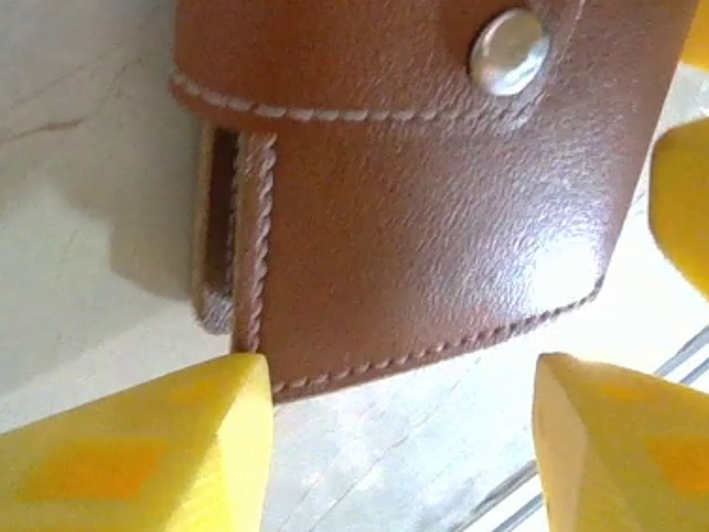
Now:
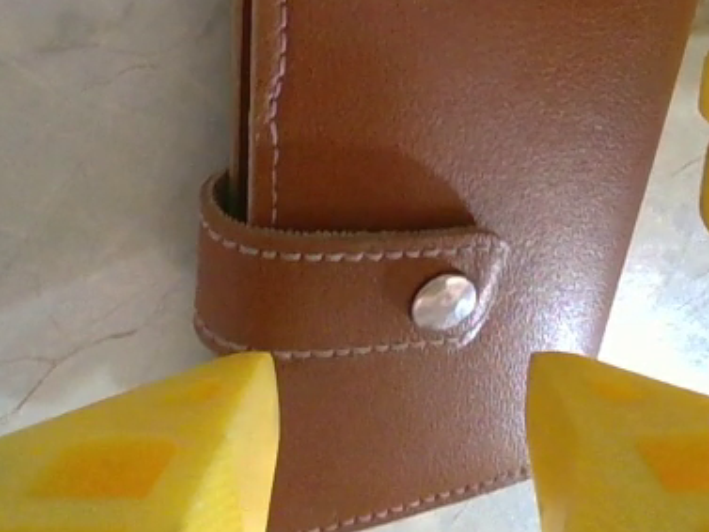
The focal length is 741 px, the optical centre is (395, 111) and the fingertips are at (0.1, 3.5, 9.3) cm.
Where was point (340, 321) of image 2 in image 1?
[379, 67]
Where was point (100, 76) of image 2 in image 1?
out of view
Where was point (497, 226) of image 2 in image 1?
out of view
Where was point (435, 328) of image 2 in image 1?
[494, 91]
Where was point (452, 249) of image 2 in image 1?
out of view
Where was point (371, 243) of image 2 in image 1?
out of view
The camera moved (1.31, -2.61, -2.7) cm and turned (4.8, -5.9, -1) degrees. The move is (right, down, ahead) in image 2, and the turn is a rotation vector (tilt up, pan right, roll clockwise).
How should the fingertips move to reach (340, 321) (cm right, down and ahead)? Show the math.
In image 1: (379, 67)
Lens distortion: small
Without the rotation = (379, 67) rotated by (-4.8, 5.9, 1) degrees = (456, 130)
Shift in y = 130 - 321 = -191 px
Pixels from centre = 130 - 111 = 19 px
Depth = (focal length × move down - pixels from centre × move ahead) / shift = (741 × (-2.61) - 19 × (-2.7)) / (-191) = (-1934.01 - (-51.3)) / (-191) = -1882.71 / (-191) = 9.9 cm
Right of the camera = (x - centre x) × depth / focal length = (340 - 395) × 9.9 / 741 = -0.7 cm
Down from the camera = (y - centre y) × depth / focal length = (321 - 111) × 9.9 / 741 = 2.8 cm
From the fingertips = (right, down, depth) - fingertips = (-0.7, 2.8, 9.9) - (0.1, 3.5, 9.3) = (-0.8, -0.7, 0.6) cm
Between the fingers? maybe
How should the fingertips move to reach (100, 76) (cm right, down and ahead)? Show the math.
In image 1: out of view, so can't triangulate
Estimated depth ≈ 9.5 cm
Right of the camera = (x - centre x) × depth / focal length = (100 - 395) × 9.5 / 741 = -3.8 cm
Down from the camera = (y - centre y) × depth / focal length = (76 - 111) × 9.5 / 741 = -0.4 cm
From the fingertips = (right, down, depth) - fingertips = (-3.8, -0.4, 9.5) - (0.1, 3.5, 9.3) = (-3.9, -3.9, 0.2) cm
Between the fingers? no
